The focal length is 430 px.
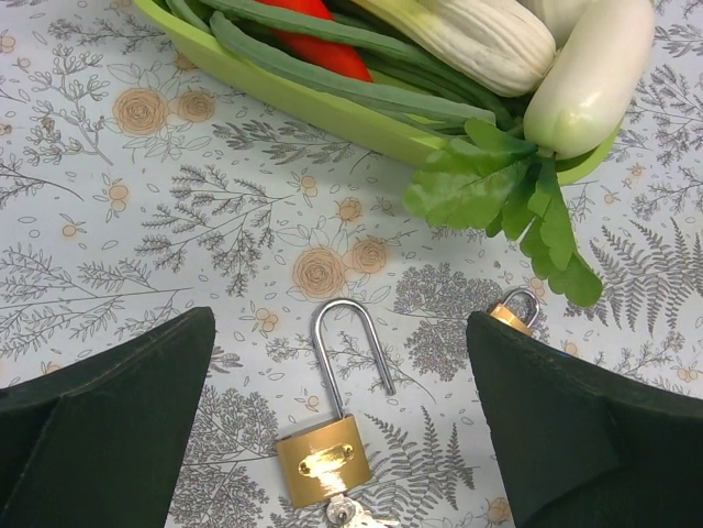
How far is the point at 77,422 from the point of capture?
0.074m

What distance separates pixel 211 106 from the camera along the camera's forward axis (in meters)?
0.333

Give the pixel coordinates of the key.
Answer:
(347, 514)

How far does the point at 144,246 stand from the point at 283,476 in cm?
19.0

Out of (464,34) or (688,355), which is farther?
(688,355)

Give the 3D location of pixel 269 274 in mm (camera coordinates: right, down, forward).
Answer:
(-54, 5, 319)

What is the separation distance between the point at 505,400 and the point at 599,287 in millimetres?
154

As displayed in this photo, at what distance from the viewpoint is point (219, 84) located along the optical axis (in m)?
0.337

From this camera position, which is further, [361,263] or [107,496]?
[361,263]

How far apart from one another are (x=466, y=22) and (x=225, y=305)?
0.259 meters

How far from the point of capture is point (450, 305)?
33.7 cm

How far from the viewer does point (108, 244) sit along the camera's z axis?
0.304 meters

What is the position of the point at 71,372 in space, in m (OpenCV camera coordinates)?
(-0.057, 0.022, 0.089)

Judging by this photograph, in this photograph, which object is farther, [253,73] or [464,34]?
[464,34]

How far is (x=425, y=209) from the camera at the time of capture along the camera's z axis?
0.266m

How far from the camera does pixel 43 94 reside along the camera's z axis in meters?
0.315

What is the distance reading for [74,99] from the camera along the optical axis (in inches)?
12.50

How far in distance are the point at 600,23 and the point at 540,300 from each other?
19.9 cm
